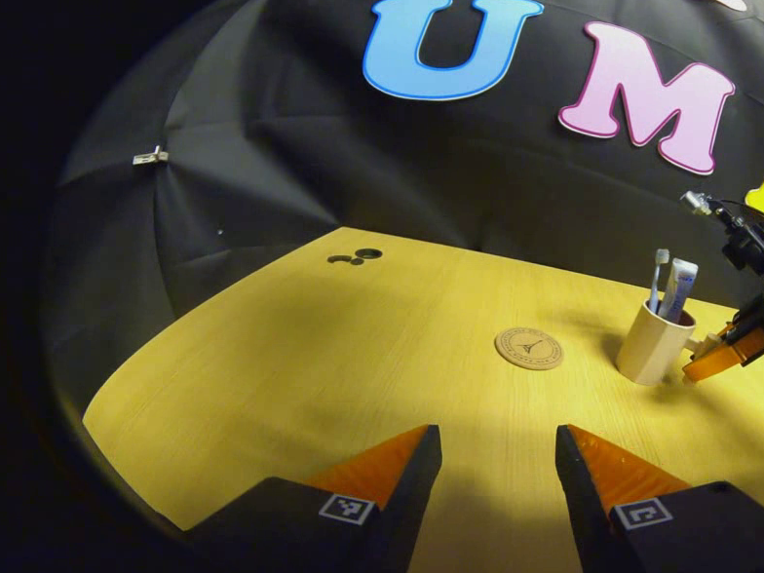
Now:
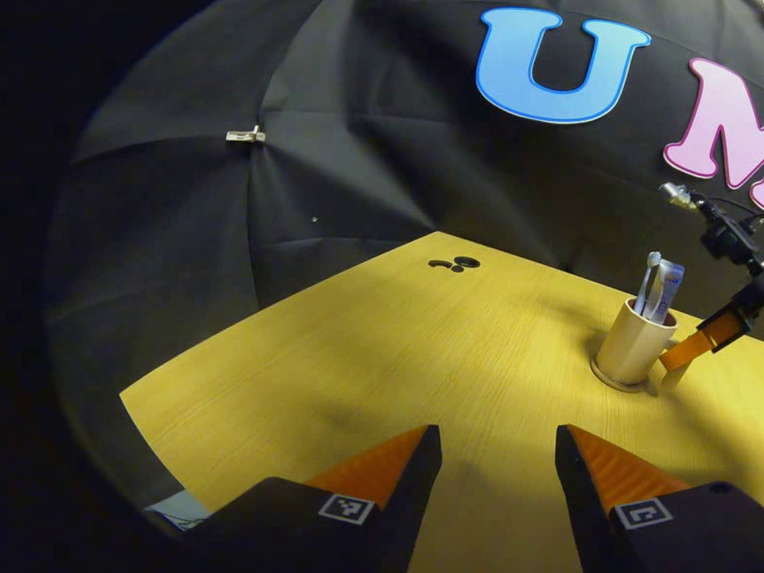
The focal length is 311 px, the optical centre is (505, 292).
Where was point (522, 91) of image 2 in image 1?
[409, 73]
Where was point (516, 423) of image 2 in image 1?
[419, 413]
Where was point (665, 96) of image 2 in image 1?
[557, 61]
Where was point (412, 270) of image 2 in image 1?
[314, 267]
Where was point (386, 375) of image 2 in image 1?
[284, 378]
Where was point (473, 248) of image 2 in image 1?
[377, 238]
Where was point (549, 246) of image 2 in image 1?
[453, 227]
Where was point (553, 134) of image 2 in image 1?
[442, 113]
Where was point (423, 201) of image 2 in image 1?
[323, 198]
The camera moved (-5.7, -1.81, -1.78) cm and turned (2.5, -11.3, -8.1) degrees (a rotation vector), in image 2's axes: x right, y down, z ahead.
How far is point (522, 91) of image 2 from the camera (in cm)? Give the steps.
Match in image 1: (409, 73)
Lens distortion: too large to triangulate
Depth by eye ≈ 47.0 cm
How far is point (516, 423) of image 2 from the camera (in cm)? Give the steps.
Match in image 1: (419, 413)
Lens distortion: too large to triangulate
Depth by eye ≈ 28.6 cm
